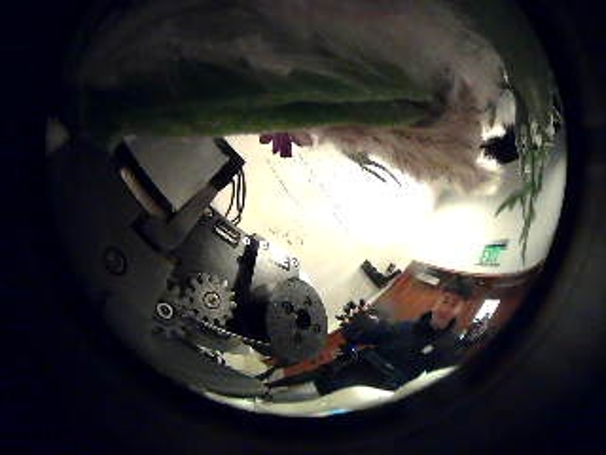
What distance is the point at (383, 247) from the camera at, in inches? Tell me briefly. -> The camera sees the point at (383, 247) at a depth of 44.3 in.
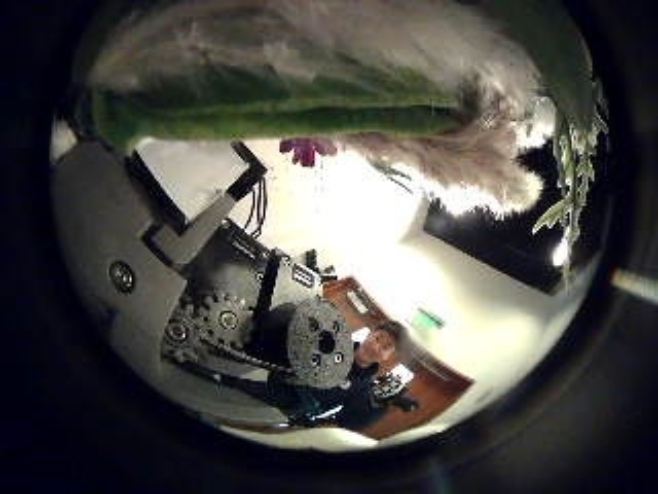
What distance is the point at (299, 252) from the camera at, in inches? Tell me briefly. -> The camera sees the point at (299, 252) at a depth of 46.7 in.
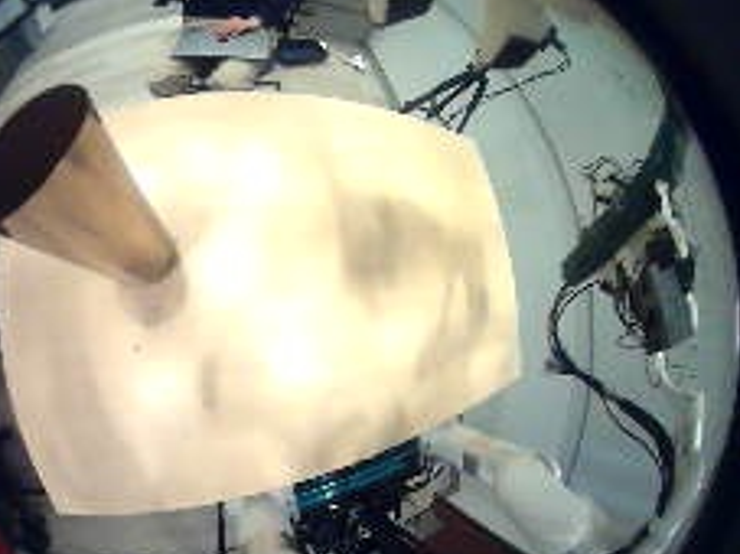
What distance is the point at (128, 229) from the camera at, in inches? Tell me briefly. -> The camera sees the point at (128, 229) at a depth of 5.5 in.
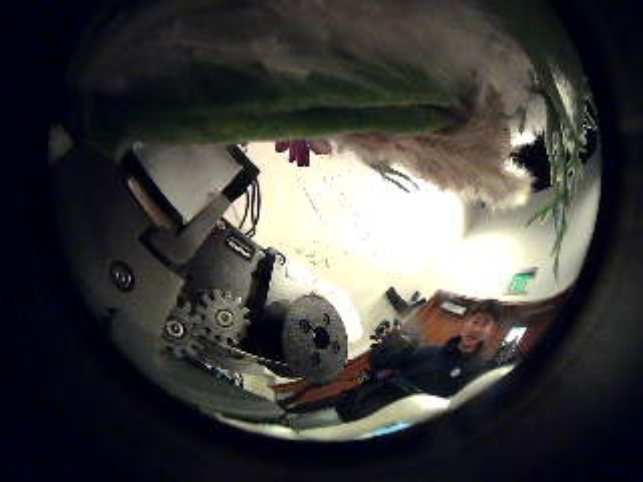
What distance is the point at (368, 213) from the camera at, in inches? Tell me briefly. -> The camera sees the point at (368, 213) at a depth of 48.6 in.
